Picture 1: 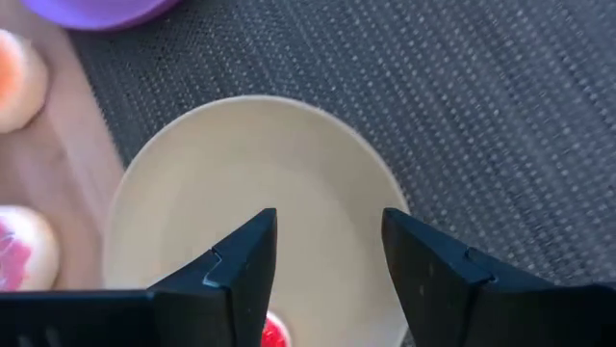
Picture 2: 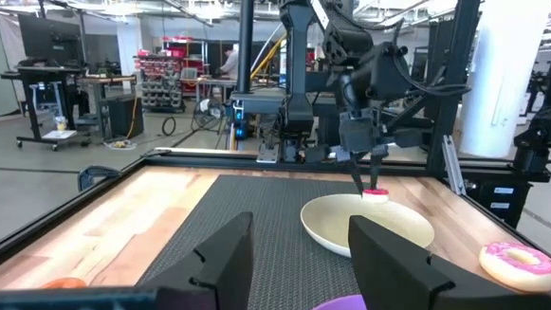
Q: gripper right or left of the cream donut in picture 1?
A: right
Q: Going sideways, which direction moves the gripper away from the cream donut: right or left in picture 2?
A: left
